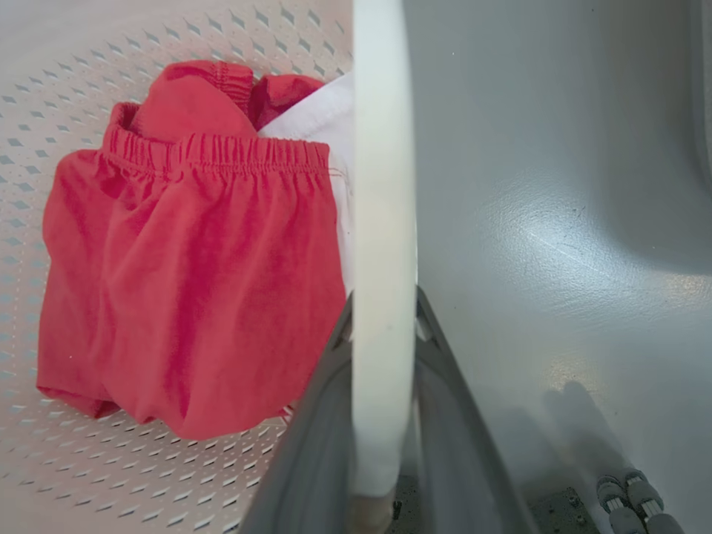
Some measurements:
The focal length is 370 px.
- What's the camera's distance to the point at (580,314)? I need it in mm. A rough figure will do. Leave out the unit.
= 315
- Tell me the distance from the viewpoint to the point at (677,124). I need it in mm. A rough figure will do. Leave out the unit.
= 280
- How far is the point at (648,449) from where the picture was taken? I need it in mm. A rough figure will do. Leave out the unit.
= 303
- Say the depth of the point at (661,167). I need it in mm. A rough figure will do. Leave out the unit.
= 287
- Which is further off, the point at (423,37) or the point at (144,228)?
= point at (423,37)
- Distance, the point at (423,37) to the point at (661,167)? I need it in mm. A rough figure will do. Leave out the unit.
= 242
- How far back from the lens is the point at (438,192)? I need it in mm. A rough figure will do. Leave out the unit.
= 350
